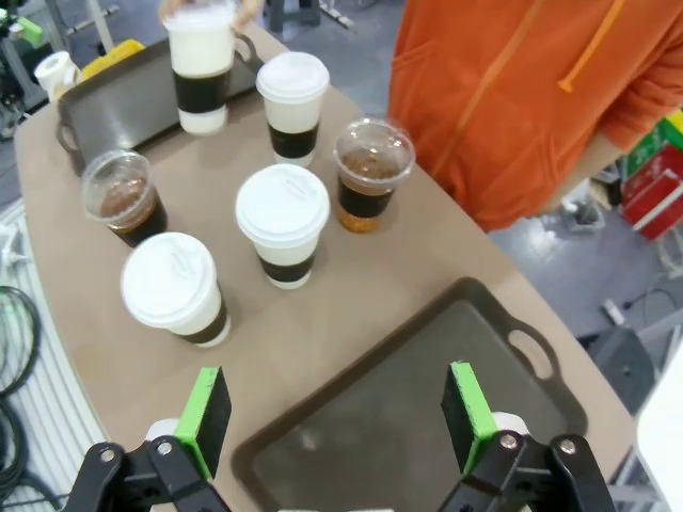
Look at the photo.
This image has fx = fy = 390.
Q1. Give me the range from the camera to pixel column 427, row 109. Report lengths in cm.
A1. 59.2 centimetres

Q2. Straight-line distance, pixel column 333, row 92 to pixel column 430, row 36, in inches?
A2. 8.6 inches

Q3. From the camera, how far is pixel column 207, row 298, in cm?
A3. 32.6 centimetres

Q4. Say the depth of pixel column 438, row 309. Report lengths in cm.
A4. 48.9 centimetres

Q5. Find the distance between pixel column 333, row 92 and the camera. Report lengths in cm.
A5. 66.3 centimetres

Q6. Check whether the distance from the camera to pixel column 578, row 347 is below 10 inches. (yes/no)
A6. no

